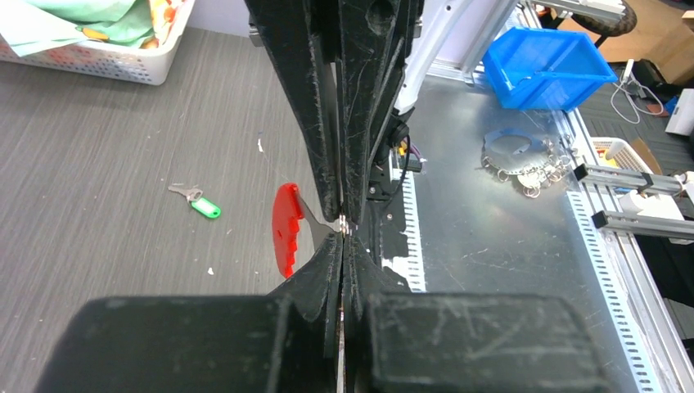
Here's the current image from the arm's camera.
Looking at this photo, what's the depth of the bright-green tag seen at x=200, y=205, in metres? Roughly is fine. 0.53 metres
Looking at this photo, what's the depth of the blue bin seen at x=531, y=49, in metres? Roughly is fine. 0.83 metres
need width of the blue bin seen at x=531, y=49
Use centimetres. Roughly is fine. 18 centimetres
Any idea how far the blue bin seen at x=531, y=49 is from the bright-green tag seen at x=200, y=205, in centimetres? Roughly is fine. 81 centimetres
